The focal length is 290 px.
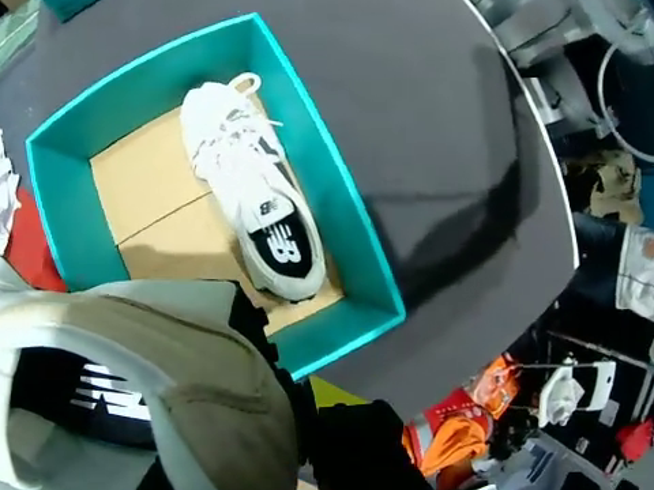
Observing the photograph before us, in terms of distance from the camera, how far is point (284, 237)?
334 millimetres

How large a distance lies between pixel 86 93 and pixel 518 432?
2.305 metres

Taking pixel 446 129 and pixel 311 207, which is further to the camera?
pixel 446 129

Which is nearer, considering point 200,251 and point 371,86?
point 200,251

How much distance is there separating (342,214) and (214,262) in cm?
18.2

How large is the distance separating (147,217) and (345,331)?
29.4 cm

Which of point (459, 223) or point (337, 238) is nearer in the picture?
point (337, 238)

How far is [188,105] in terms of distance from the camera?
287 millimetres

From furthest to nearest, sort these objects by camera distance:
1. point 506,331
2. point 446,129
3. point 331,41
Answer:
point 506,331
point 446,129
point 331,41

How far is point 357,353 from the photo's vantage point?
1.368ft

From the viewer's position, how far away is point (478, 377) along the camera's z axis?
4.595ft

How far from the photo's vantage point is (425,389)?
0.454 meters

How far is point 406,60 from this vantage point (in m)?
0.431

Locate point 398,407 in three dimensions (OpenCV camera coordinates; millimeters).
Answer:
(134, 282, 442)

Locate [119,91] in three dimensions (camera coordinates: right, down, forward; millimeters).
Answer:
(-225, -183, 229)

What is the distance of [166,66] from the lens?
243mm

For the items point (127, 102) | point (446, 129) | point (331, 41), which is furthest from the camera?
point (446, 129)

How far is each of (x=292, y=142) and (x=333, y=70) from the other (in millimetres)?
175

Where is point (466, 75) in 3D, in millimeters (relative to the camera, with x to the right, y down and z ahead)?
(293, -350, 466)

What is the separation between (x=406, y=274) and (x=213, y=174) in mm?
309

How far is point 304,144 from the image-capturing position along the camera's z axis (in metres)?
0.307

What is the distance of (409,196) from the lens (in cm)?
43.1

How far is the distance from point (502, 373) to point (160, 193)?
75.87 inches
